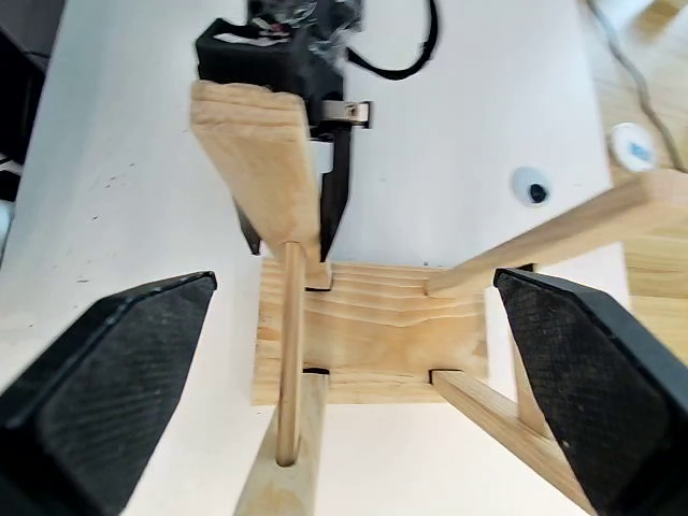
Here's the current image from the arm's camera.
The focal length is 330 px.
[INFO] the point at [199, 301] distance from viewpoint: 9.2 centimetres.
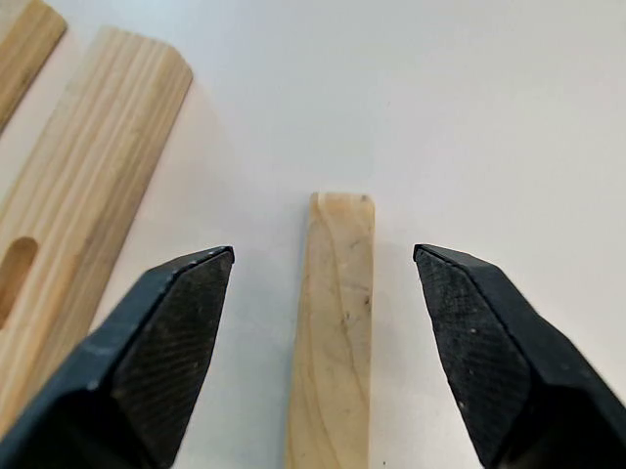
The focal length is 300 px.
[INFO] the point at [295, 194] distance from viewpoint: 13.1 centimetres.
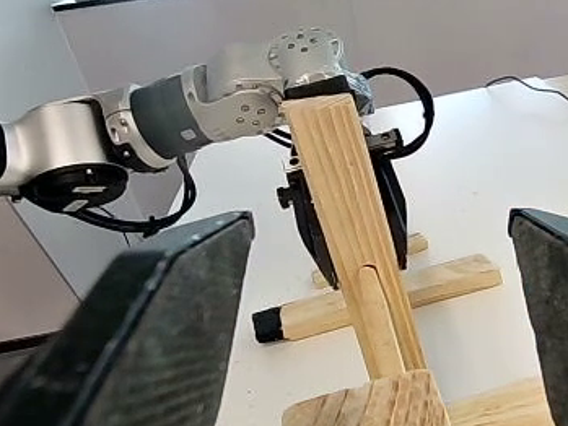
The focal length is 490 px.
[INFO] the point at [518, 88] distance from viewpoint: 95.1 centimetres.
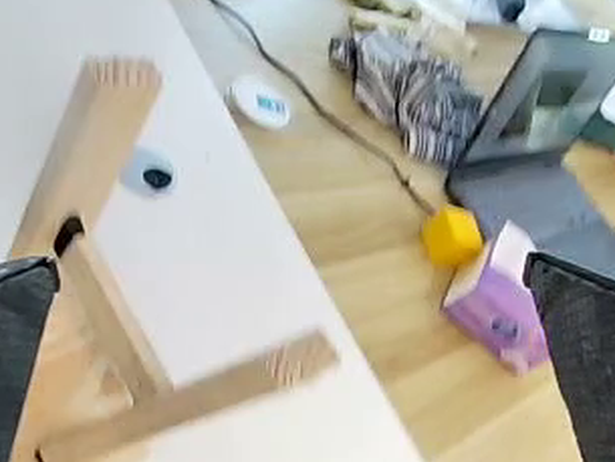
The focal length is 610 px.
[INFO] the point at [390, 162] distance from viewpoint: 84.1 centimetres.
